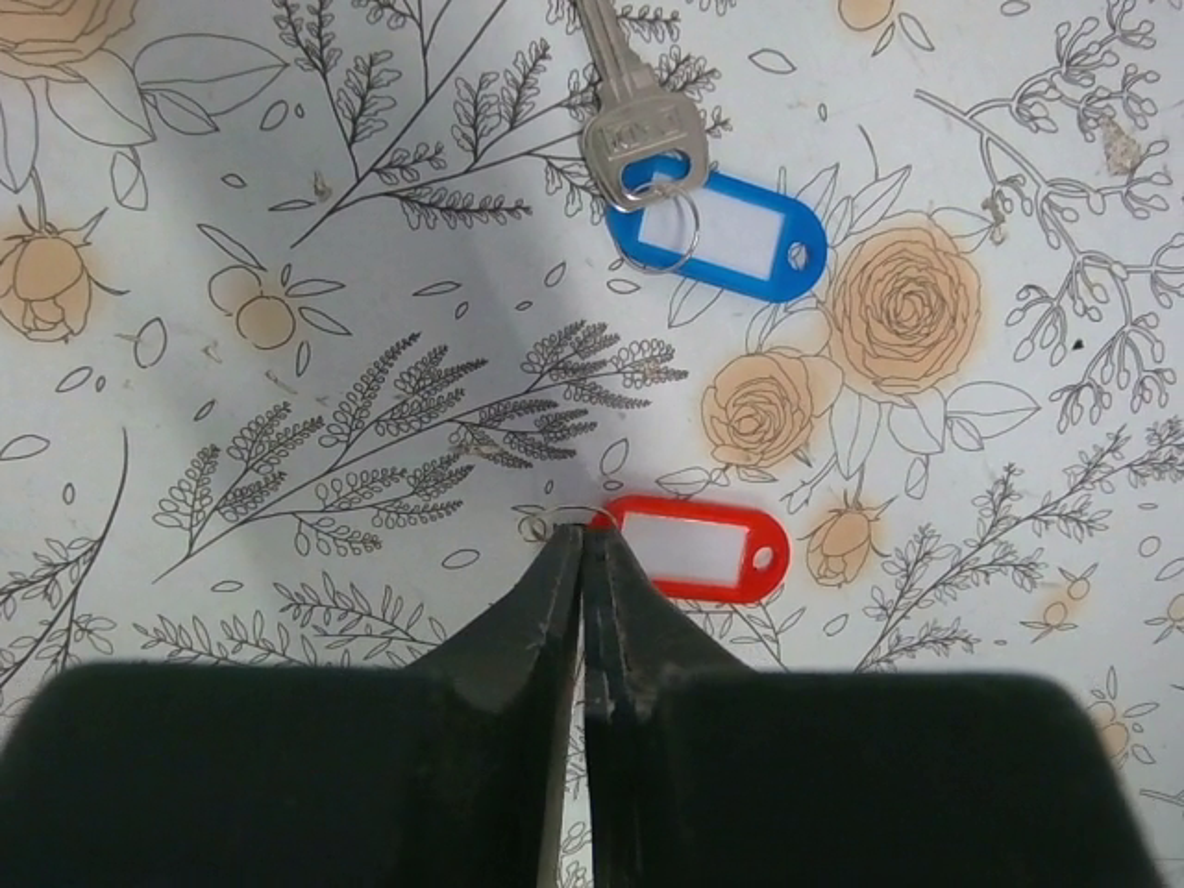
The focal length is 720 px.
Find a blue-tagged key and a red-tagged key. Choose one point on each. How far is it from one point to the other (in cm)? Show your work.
Blue-tagged key: at (713, 222), depth ≈ 14.9 cm
Red-tagged key: at (694, 550), depth ≈ 16.4 cm
Gap in the image plane ≈ 7.0 cm
Depth gap = 16.4 - 14.9 = 1.5 cm
Distance = √(gap in the image plane² + depth gap²) = √(7.0² + 1.5²) = 7.2 cm
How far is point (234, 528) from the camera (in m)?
0.14
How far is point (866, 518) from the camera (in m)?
0.17
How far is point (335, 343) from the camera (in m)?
0.14
